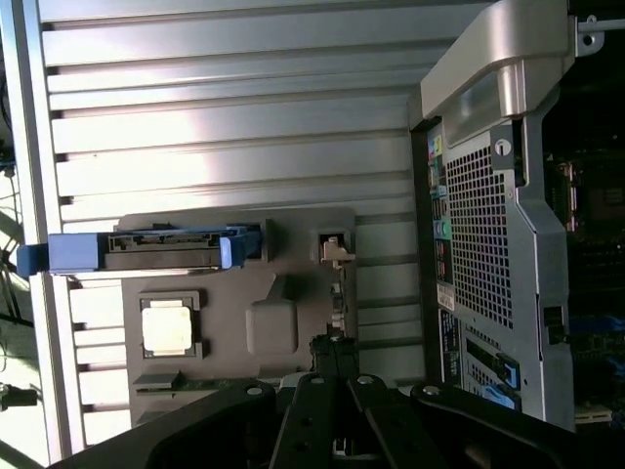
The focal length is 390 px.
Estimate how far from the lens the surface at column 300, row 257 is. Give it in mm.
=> About 359 mm from the camera.
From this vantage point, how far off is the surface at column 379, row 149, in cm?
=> It's 35.8 cm away.
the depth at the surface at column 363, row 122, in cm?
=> Close to 35.6 cm.
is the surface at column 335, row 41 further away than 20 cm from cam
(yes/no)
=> yes
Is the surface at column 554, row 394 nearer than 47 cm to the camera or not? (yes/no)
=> yes
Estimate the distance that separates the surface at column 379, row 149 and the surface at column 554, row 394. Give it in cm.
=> Looks like 23.8 cm.
